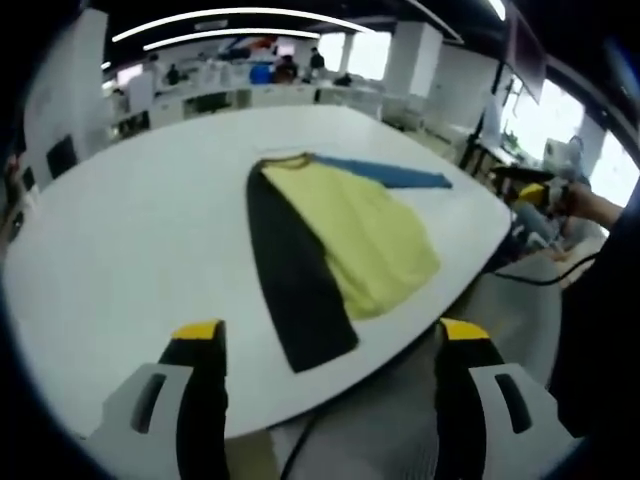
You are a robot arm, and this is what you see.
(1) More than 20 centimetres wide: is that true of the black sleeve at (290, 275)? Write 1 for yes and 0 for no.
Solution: 0
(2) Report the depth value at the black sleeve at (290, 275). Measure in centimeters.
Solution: ~28.2 centimetres
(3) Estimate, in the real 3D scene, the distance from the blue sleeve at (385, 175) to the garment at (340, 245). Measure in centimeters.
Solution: ~31.4 centimetres
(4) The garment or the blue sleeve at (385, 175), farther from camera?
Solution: The blue sleeve
